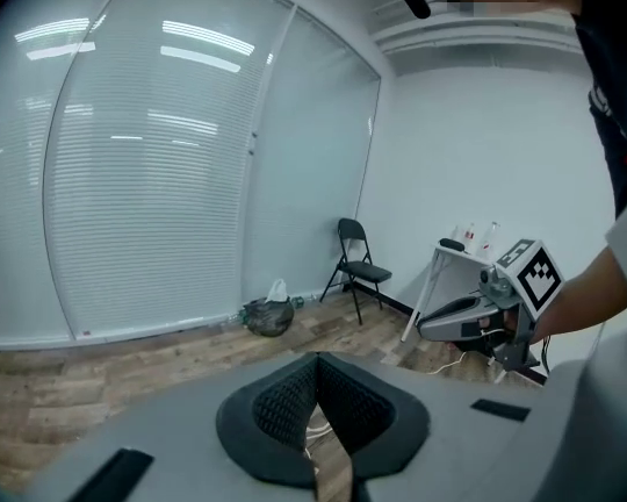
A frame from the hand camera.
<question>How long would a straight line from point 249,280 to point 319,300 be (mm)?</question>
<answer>723 mm</answer>
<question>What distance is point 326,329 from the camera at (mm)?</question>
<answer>1195 mm</answer>
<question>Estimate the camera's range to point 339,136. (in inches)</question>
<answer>51.5 in</answer>
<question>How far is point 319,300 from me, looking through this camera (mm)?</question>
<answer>1604 mm</answer>
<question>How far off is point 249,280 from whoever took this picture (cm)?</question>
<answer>116.4 cm</answer>
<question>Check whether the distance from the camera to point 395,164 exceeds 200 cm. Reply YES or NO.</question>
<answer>NO</answer>
